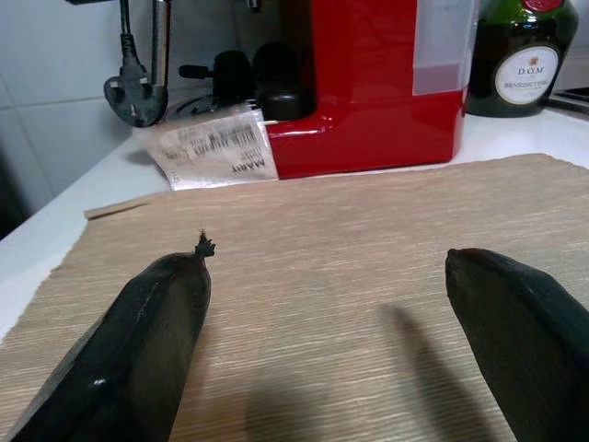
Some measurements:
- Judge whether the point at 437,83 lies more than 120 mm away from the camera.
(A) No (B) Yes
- (B)
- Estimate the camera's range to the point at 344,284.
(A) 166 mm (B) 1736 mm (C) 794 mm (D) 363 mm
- (A)
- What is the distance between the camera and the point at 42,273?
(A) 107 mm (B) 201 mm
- (B)
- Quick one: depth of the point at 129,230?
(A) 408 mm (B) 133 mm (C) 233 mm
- (C)
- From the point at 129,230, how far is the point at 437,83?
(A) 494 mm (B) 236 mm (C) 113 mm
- (B)
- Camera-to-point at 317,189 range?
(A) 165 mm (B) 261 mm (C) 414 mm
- (B)
